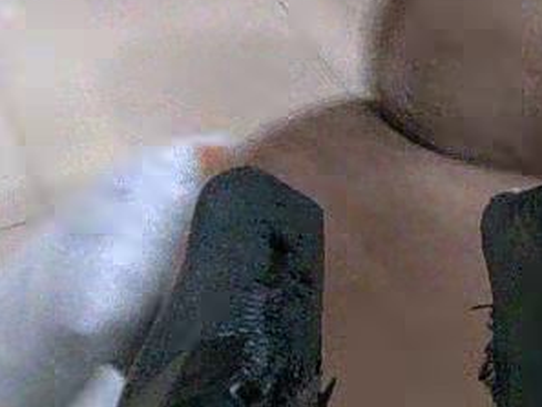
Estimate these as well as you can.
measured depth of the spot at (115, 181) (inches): 28.1
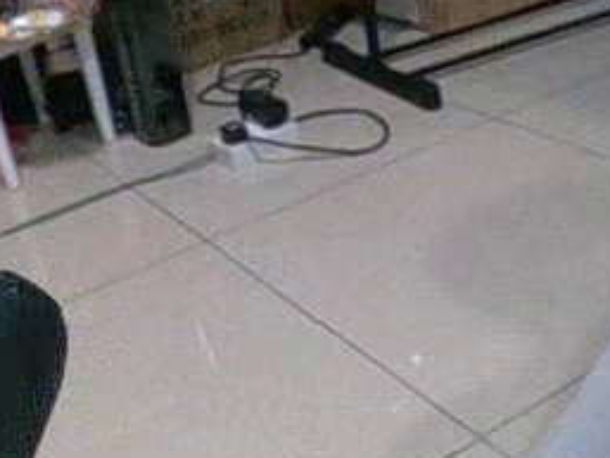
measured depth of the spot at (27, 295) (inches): 3.8
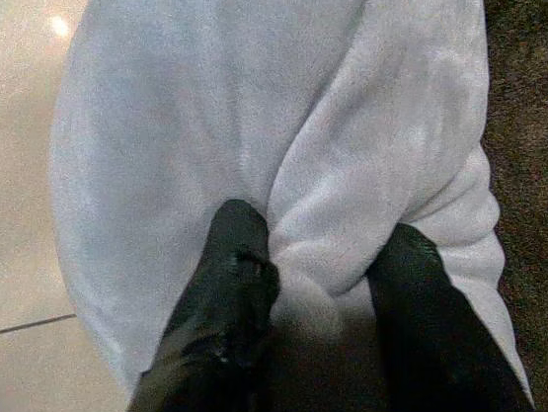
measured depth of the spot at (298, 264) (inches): 3.1
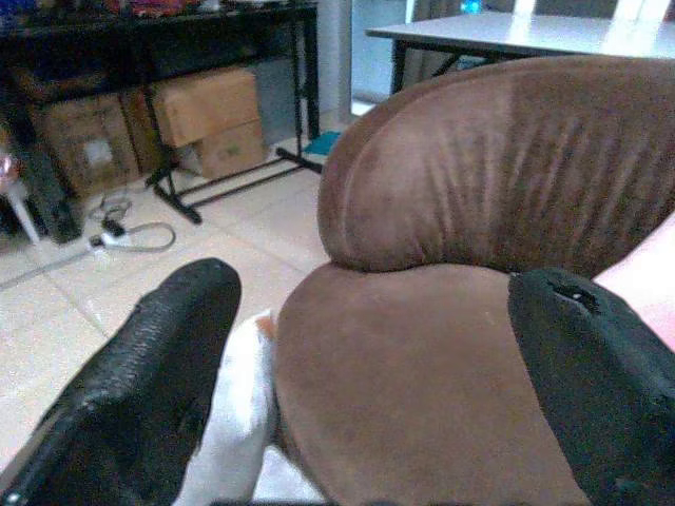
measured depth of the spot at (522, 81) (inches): 28.8
